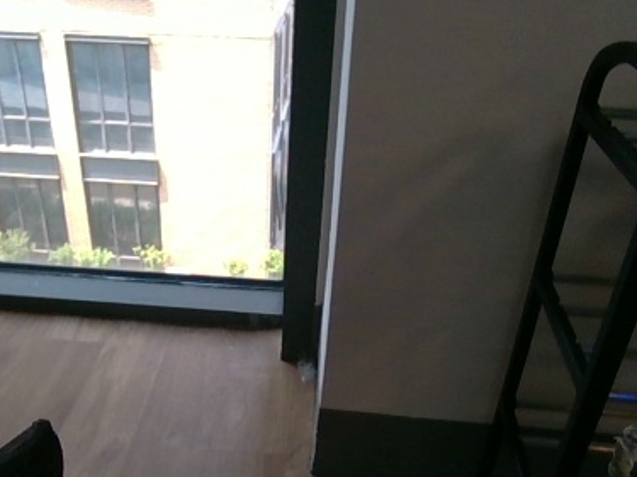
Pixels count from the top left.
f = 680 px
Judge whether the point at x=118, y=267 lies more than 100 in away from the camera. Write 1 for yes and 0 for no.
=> 0
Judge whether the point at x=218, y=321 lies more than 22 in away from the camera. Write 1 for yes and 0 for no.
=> 1
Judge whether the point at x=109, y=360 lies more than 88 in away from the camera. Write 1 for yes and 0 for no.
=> 0
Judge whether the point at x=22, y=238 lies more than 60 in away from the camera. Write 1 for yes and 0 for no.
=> 0
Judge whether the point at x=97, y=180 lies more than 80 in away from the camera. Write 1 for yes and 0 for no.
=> 0
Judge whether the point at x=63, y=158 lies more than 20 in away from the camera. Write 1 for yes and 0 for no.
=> 1
